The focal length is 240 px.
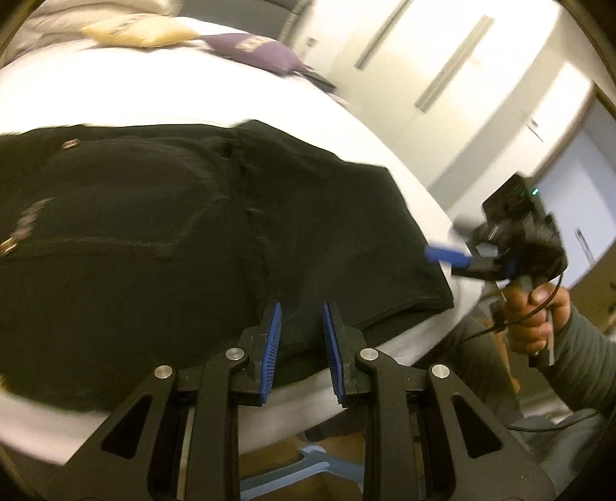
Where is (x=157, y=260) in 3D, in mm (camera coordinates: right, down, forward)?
(-88, 3, 125)

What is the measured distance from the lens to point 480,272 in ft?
0.726

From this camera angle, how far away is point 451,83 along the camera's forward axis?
1.153m

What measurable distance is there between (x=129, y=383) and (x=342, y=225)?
20.2 centimetres

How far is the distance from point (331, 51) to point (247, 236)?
2.867 meters

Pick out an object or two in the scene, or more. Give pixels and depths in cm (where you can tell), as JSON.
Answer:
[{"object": "yellow pillow", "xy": [139, 32]}, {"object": "bed", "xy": [192, 89], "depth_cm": 34.0}, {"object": "black pants", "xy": [161, 239], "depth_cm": 13.4}, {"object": "purple pillow", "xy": [261, 53], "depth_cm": 74.2}]

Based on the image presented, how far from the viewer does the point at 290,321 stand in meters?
0.143

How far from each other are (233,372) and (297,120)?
49.7cm

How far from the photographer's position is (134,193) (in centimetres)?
14.1

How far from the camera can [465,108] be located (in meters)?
1.130

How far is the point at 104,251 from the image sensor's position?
4.31 inches

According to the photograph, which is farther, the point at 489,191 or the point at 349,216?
the point at 489,191

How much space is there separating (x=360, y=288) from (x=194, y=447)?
159 millimetres

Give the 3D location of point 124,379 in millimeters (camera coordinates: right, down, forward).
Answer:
(-89, 61, 81)

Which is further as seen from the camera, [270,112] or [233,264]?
[270,112]

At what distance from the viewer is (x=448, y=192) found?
1.454 m

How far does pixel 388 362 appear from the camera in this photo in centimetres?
7.5

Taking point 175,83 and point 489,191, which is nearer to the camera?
point 175,83
